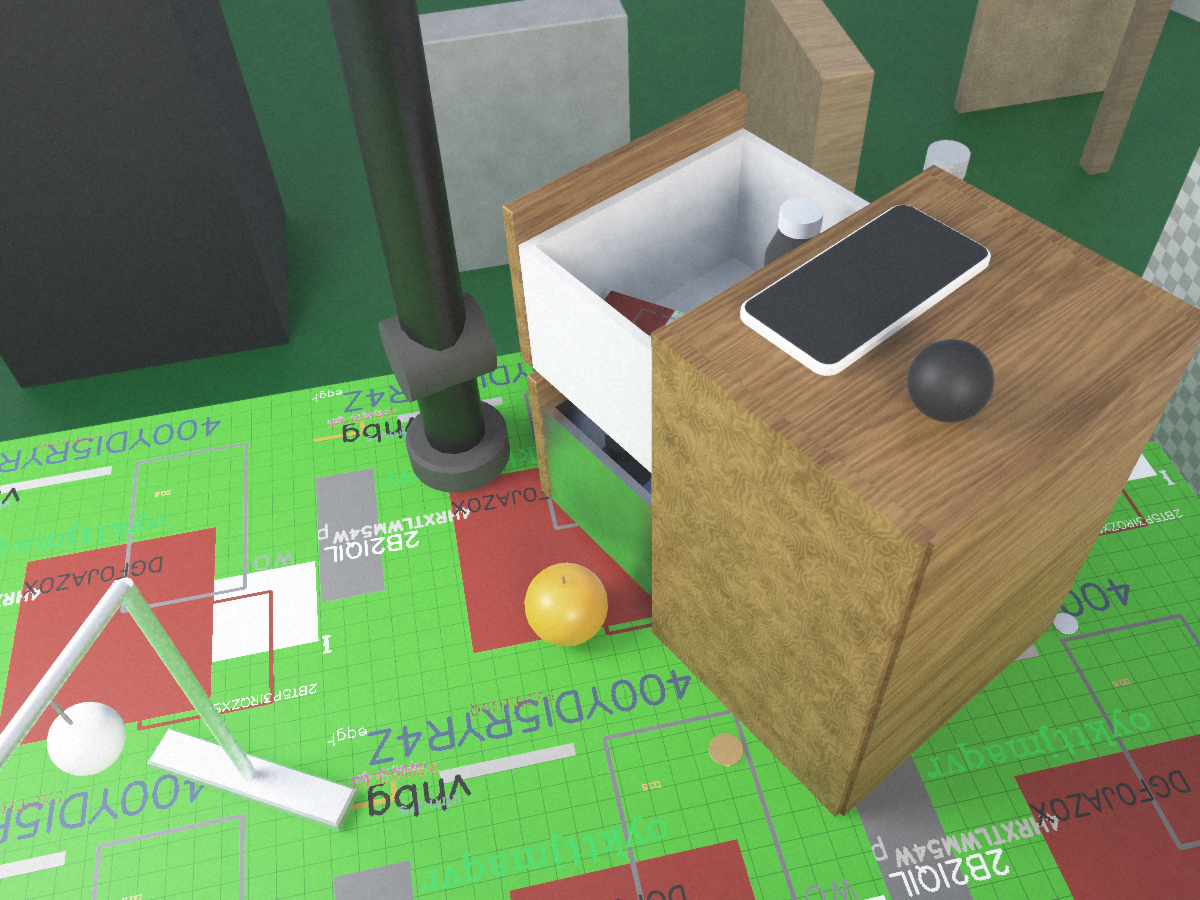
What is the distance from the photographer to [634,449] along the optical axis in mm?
761

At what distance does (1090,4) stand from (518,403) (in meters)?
2.254

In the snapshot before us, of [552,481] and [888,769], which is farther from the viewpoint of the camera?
[552,481]

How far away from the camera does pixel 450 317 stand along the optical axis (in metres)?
0.841

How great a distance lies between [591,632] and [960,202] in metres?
0.411

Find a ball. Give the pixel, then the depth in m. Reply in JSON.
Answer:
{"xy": [86, 739], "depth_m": 0.582}

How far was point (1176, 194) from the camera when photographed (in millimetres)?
2506

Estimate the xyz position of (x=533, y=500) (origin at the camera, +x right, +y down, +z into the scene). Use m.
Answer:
(-0.060, 0.045, 0.963)

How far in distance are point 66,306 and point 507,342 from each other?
866mm

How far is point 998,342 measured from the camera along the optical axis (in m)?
0.605

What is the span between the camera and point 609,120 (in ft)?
7.242

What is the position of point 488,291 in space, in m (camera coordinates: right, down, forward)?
(-0.247, -0.351, 2.374)

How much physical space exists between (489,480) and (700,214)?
30.6 centimetres

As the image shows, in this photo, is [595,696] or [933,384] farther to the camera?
[595,696]

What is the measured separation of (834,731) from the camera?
2.278 feet

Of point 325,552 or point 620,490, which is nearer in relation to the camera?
point 620,490

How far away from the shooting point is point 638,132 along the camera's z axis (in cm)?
276.0

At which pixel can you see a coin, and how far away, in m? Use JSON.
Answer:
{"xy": [1065, 623], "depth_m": 0.858}

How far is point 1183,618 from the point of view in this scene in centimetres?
85.9
